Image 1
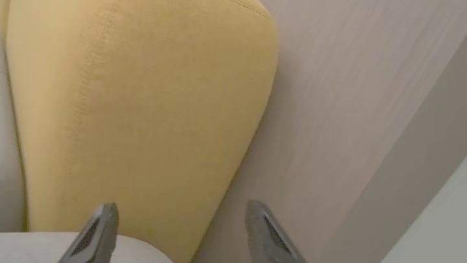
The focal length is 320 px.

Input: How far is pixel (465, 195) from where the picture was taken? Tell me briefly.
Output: 55.2 centimeters from the camera.
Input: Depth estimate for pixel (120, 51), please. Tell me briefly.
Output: Roughly 36.5 centimeters from the viewpoint.
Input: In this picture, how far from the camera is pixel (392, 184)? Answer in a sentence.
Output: It's about 47.8 centimeters away.
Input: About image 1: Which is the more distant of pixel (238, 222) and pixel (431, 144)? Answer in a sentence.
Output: My answer is pixel (238, 222).
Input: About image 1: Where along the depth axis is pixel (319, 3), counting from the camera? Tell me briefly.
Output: Close to 51.1 centimeters.
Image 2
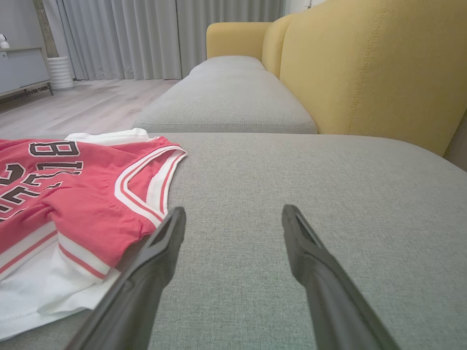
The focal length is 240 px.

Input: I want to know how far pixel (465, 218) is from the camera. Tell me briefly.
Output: 26.0 centimeters from the camera.
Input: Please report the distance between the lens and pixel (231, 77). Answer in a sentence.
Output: I'd estimate 120.8 centimeters.
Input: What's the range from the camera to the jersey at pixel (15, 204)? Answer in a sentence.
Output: It's roughly 25.0 centimeters from the lens.
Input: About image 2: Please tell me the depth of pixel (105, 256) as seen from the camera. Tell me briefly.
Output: 17.1 centimeters.
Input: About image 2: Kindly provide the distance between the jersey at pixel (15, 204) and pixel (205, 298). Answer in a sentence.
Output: My estimate is 23.7 centimeters.
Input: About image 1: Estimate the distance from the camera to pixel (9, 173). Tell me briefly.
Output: Depth: 42.6 centimeters.
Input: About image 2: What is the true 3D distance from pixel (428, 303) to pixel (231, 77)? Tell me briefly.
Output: About 119.3 centimeters, straight-line.
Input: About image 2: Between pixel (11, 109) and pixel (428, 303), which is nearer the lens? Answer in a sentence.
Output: Pixel (428, 303) is closer.
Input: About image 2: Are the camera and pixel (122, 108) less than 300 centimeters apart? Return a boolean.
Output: true
